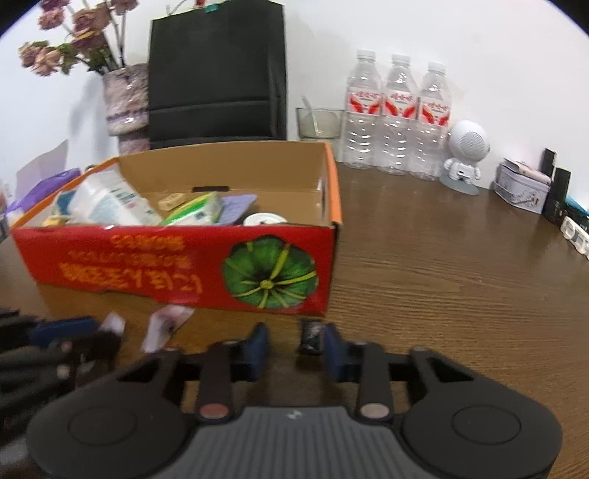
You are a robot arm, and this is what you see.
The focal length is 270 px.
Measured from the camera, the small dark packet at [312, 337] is 6 inches away.
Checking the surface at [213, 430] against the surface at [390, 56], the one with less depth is the surface at [213, 430].
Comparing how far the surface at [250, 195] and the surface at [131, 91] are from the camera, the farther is the surface at [131, 91].
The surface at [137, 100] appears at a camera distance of 16 inches.
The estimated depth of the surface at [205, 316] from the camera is 7 inches.
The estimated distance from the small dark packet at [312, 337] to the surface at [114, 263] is 6 inches.
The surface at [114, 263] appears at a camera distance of 7 inches.
